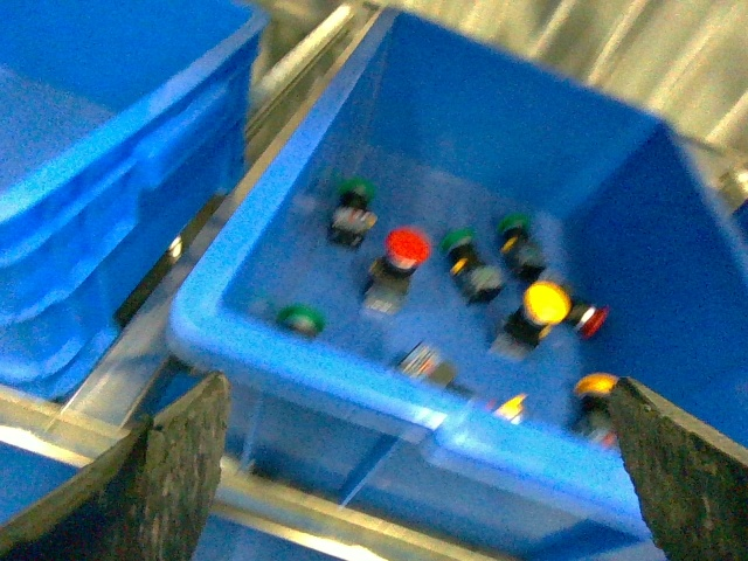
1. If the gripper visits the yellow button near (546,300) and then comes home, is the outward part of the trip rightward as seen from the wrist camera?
yes
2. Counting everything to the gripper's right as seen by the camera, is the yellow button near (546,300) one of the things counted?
yes
